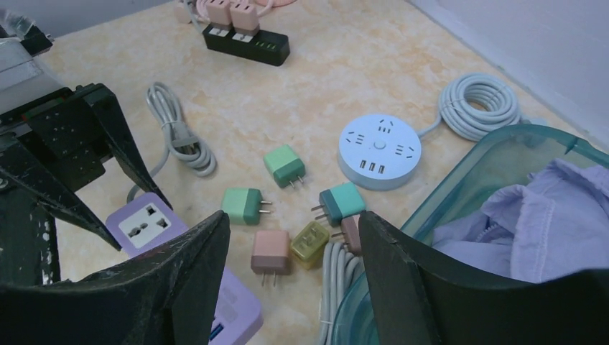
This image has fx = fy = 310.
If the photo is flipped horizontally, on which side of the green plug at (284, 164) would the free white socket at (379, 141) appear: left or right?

left

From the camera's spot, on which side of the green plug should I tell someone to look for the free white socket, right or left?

right

